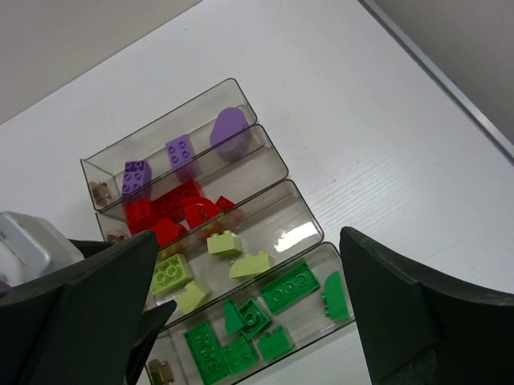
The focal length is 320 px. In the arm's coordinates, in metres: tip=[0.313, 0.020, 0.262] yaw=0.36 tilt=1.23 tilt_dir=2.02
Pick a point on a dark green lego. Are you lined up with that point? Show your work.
Dark green lego: pixel (299, 282)
Where the gripper would land if lowered vertically: (301, 277)
Offset right in the image ≈ -0.003 m
Offset up in the image ≈ -0.005 m
Image right, in the arm's axes = (cos(yaw), sin(yaw)) = (cos(0.36), sin(0.36)) = (0.936, 0.352)
Image up, in the arm's axes = (-sin(yaw), cos(yaw)) = (-0.352, 0.936)
Move = offset right × image right + offset up × image up = -0.003 × (0.936, 0.352) + (-0.005) × (-0.352, 0.936) = (-0.001, -0.006) m
New position = tip + move = (0.313, 0.020) + (-0.001, -0.006) = (0.312, 0.014) m
Distance to move = √((-0.001)² + (-0.006)²) = 0.006 m
Lined up (within 0.02 m)? 0.006 < 0.02, so yes
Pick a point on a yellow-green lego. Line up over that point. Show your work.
Yellow-green lego: pixel (172, 273)
Where the gripper would land if lowered vertically: (301, 277)
Offset right in the image ≈ -0.155 m
Offset up in the image ≈ 0.008 m
Image right, in the arm's axes = (cos(yaw), sin(yaw)) = (cos(0.36), sin(0.36)) = (0.936, 0.352)
Image up, in the arm's axes = (-sin(yaw), cos(yaw)) = (-0.352, 0.936)
Move = offset right × image right + offset up × image up = -0.155 × (0.936, 0.352) + 0.008 × (-0.352, 0.936) = (-0.148, -0.047) m
New position = tip + move = (0.313, 0.020) + (-0.148, -0.047) = (0.165, -0.027) m
Distance to move = √((-0.148)² + (-0.047)²) = 0.155 m
Lined up before the move (within 0.02 m)? 0.155 ≥ 0.02, so no
